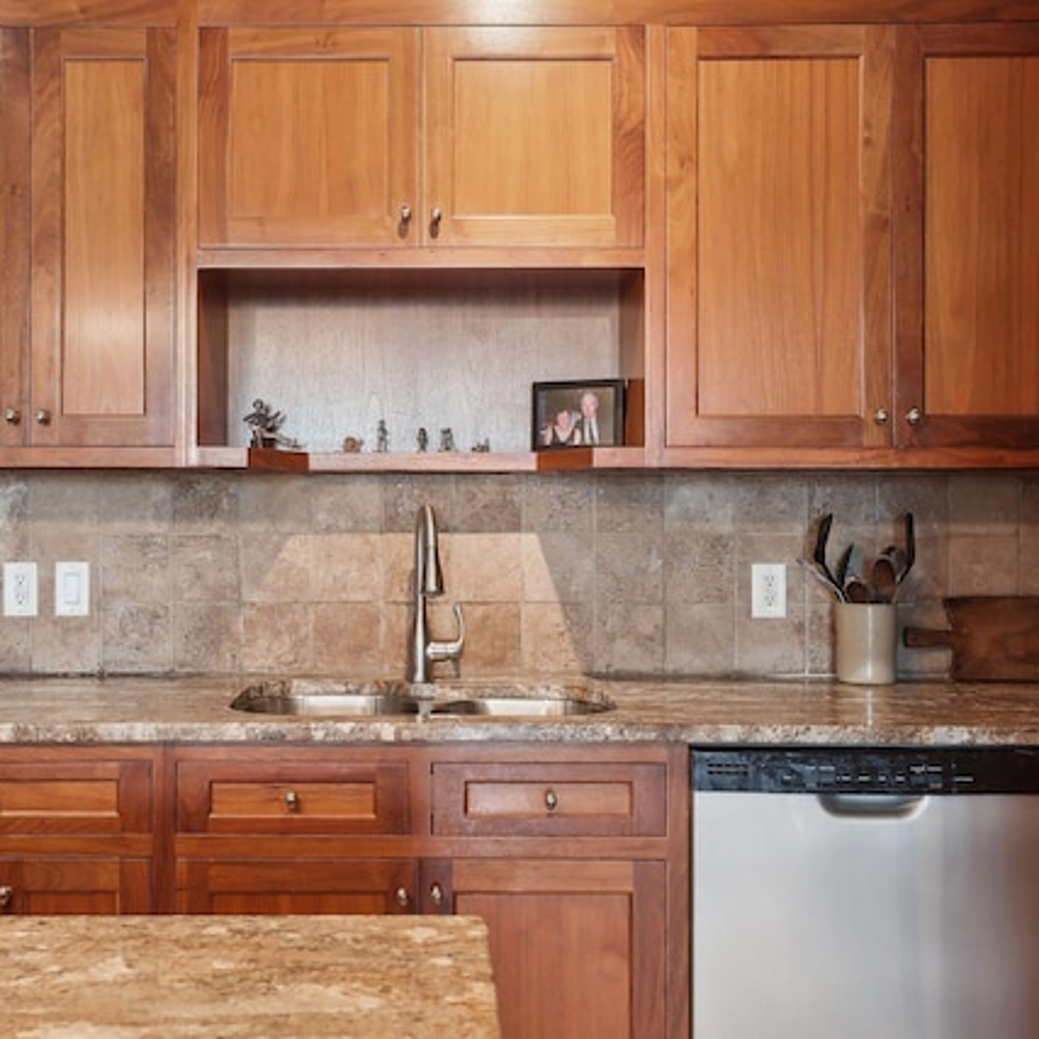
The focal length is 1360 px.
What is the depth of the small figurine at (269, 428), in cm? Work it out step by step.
Endpoints: (249, 444), (301, 444)
Real size ≈ 11.1 cm
Size in the image = 301 − 249 = 52 px
Depth = focal length × real size ÷ size in the image = 1360 × 11.1 ÷ 52 = 290.3 cm
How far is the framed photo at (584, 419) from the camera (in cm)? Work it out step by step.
Endpoints: (531, 414), (625, 414)
Real size ≈ 19.7 cm
Size in the image = 625 − 531 = 94 px
Depth = focal length × real size ÷ size in the image = 1360 × 19.7 ÷ 94 = 285.0 cm
